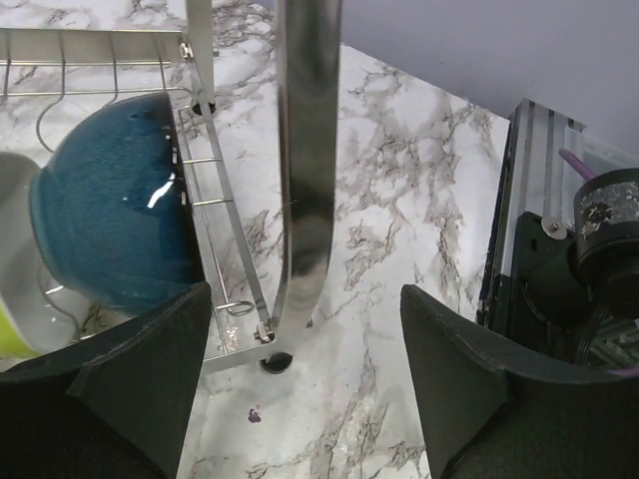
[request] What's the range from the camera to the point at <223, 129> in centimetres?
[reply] 38.9
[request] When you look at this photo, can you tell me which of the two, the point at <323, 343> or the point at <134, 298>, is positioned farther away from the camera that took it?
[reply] point at <323, 343>
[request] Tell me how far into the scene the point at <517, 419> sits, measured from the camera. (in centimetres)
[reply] 6.1
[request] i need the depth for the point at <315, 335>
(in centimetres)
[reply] 30.1
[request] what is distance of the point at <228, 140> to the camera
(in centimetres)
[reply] 38.2
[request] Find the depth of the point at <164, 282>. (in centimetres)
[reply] 17.0
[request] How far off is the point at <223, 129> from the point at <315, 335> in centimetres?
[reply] 22.5
